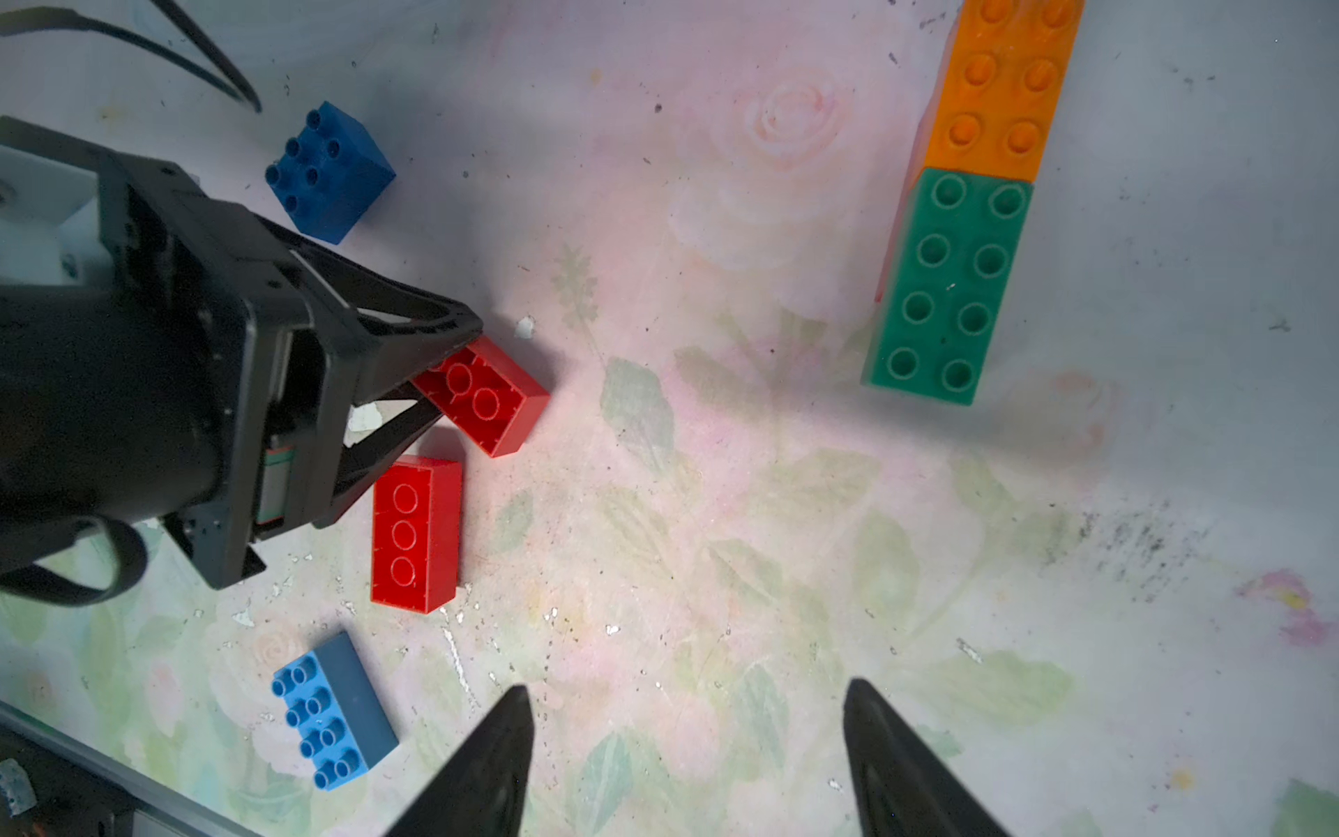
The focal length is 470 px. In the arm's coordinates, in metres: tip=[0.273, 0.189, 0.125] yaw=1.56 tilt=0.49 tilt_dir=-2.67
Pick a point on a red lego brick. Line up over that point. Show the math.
Red lego brick: at (415, 492)
Going straight down, the gripper lands at: (740, 549)
Gap right in the picture ~ -0.144 m
Gap up in the picture ~ 0.020 m
Picture right, in the arm's axes = (cos(yaw), sin(yaw)) = (cos(1.56), sin(1.56)) = (0.011, 1.000)
Picture up, in the arm's axes = (-sin(yaw), cos(yaw)) = (-1.000, 0.011)
Move = gap right * picture right + gap up * picture up = -0.144 * (0.011, 1.000) + 0.020 * (-1.000, 0.011) = (-0.022, -0.144) m
Target = tip + move = (0.273, 0.189) + (-0.022, -0.144) = (0.251, 0.045) m
Distance to move = sqrt((-0.022)**2 + (-0.144)**2) = 0.146 m
Lined up already (within 0.02 m)? 0.146 >= 0.02, so no
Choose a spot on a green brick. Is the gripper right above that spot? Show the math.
Green brick: at (964, 213)
Going straight down, the gripper lands at: (740, 549)
Gap right in the picture ~ 0.072 m
Gap up in the picture ~ 0.113 m
Picture right, in the arm's axes = (cos(yaw), sin(yaw)) = (cos(1.56), sin(1.56)) = (0.011, 1.000)
Picture up, in the arm's axes = (-sin(yaw), cos(yaw)) = (-1.000, 0.011)
Move = gap right * picture right + gap up * picture up = 0.072 * (0.011, 1.000) + 0.113 * (-1.000, 0.011) = (-0.112, 0.073) m
Target = tip + move = (0.273, 0.189) + (-0.112, 0.073) = (0.161, 0.262) m
Distance to move = sqrt((-0.112)**2 + 0.073**2) = 0.134 m
Lined up (within 0.02 m)? 0.134 >= 0.02, so no
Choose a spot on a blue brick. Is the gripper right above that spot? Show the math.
Blue brick: at (332, 172)
Going straight down, the gripper lands at: (740, 549)
Gap right in the picture ~ -0.186 m
Gap up in the picture ~ 0.156 m
Picture right, in the arm's axes = (cos(yaw), sin(yaw)) = (cos(1.56), sin(1.56)) = (0.011, 1.000)
Picture up, in the arm's axes = (-sin(yaw), cos(yaw)) = (-1.000, 0.011)
Move = gap right * picture right + gap up * picture up = -0.186 * (0.011, 1.000) + 0.156 * (-1.000, 0.011) = (-0.158, -0.184) m
Target = tip + move = (0.273, 0.189) + (-0.158, -0.184) = (0.115, 0.005) m
Distance to move = sqrt((-0.158)**2 + (-0.184)**2) = 0.243 m
Lined up (within 0.02 m)? 0.243 >= 0.02, so no
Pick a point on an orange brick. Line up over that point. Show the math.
Orange brick: at (1011, 42)
Going straight down, the gripper lands at: (740, 549)
Gap right in the picture ~ 0.082 m
Gap up in the picture ~ 0.159 m
Picture right, in the arm's axes = (cos(yaw), sin(yaw)) = (cos(1.56), sin(1.56)) = (0.011, 1.000)
Picture up, in the arm's axes = (-sin(yaw), cos(yaw)) = (-1.000, 0.011)
Move = gap right * picture right + gap up * picture up = 0.082 * (0.011, 1.000) + 0.159 * (-1.000, 0.011) = (-0.158, 0.084) m
Target = tip + move = (0.273, 0.189) + (-0.158, 0.084) = (0.115, 0.273) m
Distance to move = sqrt((-0.158)**2 + 0.084**2) = 0.179 m
Lined up already (within 0.02 m)? 0.179 >= 0.02, so no
